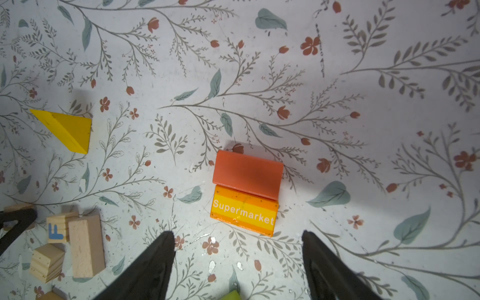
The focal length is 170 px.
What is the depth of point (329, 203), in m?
0.145
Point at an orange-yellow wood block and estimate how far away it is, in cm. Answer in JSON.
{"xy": [57, 221], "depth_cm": 19.8}
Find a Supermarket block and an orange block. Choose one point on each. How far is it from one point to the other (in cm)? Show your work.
Supermarket block: at (247, 210), depth ≈ 14.5 cm
Orange block: at (249, 174), depth ≈ 14.5 cm
Offset across the image ≈ 3.0 cm
Depth offset = 14.5 - 14.5 = 0.0 cm
Distance = √(offset across the image² + depth offset²) = √(3.0² + 0.0²) = 3.0 cm
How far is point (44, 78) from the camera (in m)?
0.228
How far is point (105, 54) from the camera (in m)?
0.205
